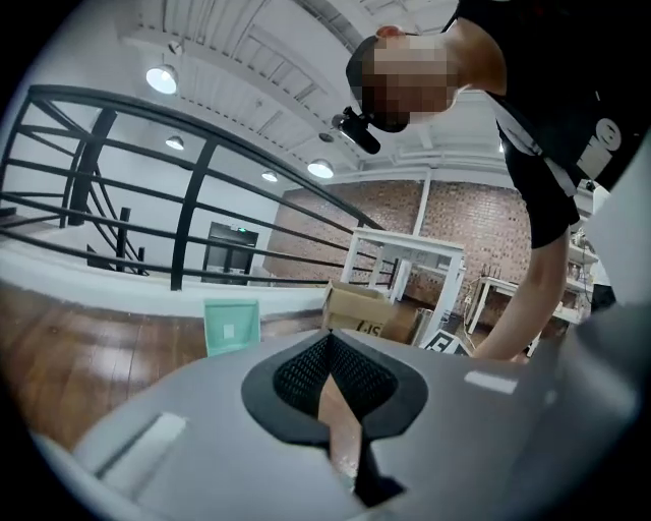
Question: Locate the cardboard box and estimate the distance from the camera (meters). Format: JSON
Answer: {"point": [372, 314], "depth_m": 0.96}

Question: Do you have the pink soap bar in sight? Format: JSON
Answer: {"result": false}

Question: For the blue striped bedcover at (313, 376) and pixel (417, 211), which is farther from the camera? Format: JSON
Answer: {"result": null}

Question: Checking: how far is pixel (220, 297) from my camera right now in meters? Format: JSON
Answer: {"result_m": 0.82}

